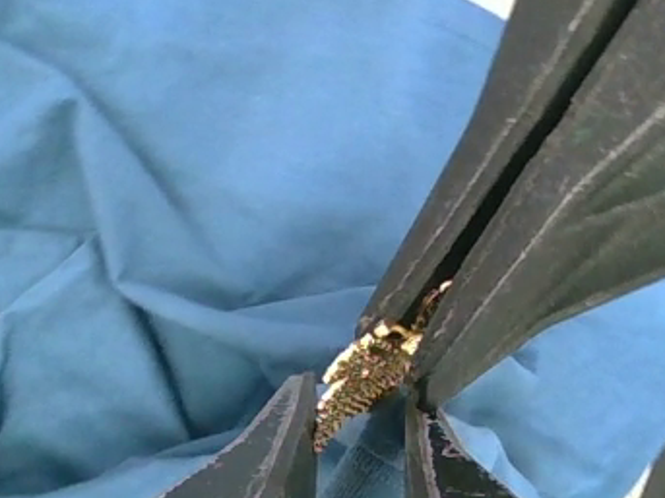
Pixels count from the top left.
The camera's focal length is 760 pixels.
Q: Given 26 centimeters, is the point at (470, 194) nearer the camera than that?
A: yep
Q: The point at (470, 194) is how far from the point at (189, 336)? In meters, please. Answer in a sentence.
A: The actual distance between the point at (189, 336) and the point at (470, 194) is close to 0.218 meters.
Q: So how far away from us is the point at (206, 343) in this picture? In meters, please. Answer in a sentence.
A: The range from the camera to the point at (206, 343) is 0.319 meters.
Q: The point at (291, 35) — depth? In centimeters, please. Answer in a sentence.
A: The estimated depth of the point at (291, 35) from the camera is 36.0 centimeters.
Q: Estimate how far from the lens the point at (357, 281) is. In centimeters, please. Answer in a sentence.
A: Measured from the camera, the point at (357, 281) is 34.6 centimeters away.
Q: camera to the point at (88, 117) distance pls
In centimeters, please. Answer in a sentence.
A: The estimated depth of the point at (88, 117) from the camera is 31.2 centimeters.
